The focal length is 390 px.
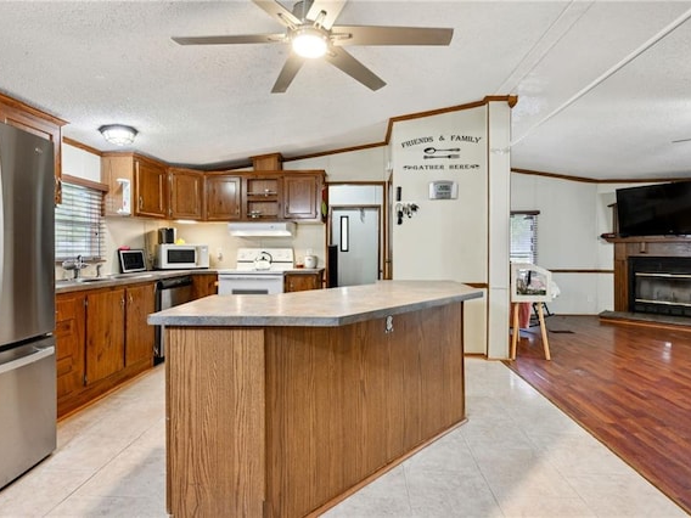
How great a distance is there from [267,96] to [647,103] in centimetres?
362

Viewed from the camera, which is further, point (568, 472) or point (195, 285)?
point (195, 285)

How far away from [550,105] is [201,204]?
14.2ft

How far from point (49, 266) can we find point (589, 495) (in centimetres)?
306

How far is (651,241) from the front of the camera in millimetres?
6393

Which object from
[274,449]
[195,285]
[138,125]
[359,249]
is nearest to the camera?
[274,449]

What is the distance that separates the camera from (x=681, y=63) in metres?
2.96

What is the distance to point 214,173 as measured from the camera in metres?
5.20

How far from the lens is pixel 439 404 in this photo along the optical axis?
241cm

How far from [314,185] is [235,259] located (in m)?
1.57

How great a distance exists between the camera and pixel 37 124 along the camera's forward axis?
290cm

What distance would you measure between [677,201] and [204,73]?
700 cm

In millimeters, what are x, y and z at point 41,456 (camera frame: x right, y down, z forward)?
(-1663, 1083, 2117)

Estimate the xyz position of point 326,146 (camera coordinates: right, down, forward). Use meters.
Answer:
(-0.25, -1.51, 5.19)

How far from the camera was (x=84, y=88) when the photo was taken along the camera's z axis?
2.75 meters

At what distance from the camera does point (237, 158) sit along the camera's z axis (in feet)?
17.3

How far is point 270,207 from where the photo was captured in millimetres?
5281

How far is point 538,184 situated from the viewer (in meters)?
6.92

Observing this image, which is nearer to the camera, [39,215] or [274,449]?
[274,449]

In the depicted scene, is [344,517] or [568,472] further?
[568,472]

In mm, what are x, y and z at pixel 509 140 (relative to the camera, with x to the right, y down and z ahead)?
(1713, -1244, 4069)

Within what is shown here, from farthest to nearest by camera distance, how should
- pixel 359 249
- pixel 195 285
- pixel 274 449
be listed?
pixel 359 249, pixel 195 285, pixel 274 449

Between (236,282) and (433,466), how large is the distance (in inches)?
134
